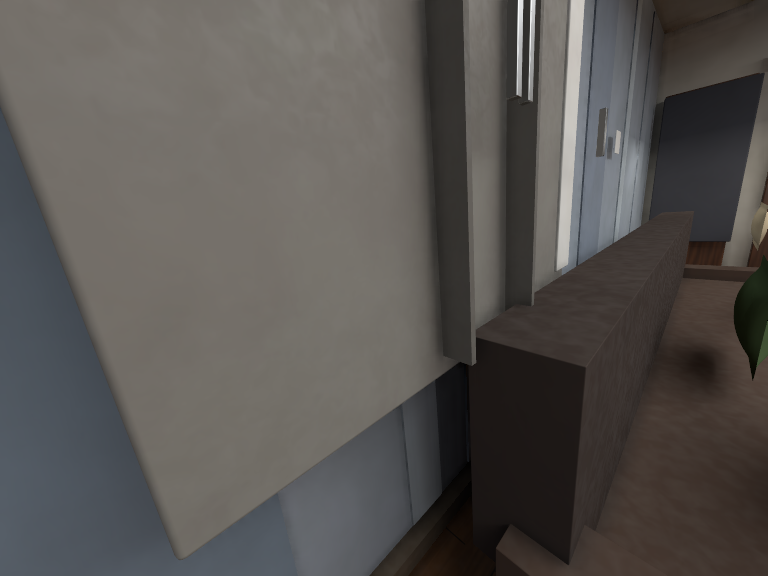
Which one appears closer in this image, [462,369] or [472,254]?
[472,254]

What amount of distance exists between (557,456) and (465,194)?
1.695 ft

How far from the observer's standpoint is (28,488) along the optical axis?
0.422 m

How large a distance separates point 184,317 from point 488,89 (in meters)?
0.729

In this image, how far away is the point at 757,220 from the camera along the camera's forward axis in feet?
8.287

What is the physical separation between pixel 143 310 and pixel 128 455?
39.5cm

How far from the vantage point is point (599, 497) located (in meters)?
0.760

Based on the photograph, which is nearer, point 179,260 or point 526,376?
point 179,260

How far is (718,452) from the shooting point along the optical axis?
3.199ft

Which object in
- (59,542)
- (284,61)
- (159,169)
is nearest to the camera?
(159,169)

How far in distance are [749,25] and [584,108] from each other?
3206 mm

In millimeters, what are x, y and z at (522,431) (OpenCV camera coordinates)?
(282, 292, 586)

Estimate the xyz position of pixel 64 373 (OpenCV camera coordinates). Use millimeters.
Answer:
(-480, 128, 432)

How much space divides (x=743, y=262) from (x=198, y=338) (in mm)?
5488

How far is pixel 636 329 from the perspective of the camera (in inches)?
33.52

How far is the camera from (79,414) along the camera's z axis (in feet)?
1.471

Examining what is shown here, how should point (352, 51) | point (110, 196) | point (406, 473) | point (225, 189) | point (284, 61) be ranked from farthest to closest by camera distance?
point (406, 473)
point (352, 51)
point (284, 61)
point (225, 189)
point (110, 196)

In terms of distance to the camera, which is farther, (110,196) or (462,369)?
(462,369)

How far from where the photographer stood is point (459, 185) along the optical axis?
0.503 metres

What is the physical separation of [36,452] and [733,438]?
1873mm

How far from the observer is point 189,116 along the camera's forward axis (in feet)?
0.953

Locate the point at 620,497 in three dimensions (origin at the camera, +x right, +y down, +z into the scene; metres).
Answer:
(0.711, 0.630, 0.865)

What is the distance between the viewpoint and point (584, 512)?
2.065 ft
